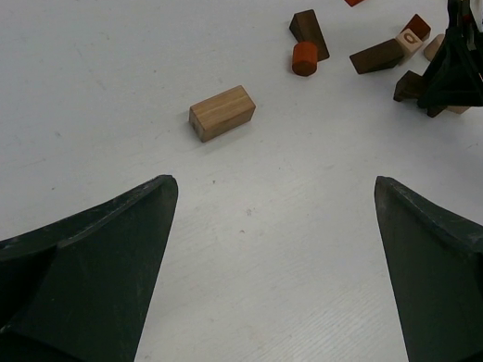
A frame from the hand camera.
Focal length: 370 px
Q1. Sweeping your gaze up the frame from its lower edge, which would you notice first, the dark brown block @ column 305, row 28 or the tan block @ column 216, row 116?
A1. the tan block

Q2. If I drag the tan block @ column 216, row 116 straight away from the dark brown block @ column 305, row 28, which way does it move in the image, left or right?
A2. left

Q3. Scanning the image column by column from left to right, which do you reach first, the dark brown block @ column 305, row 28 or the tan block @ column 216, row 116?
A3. the tan block

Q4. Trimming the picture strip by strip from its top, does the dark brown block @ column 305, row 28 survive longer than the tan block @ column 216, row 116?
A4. no

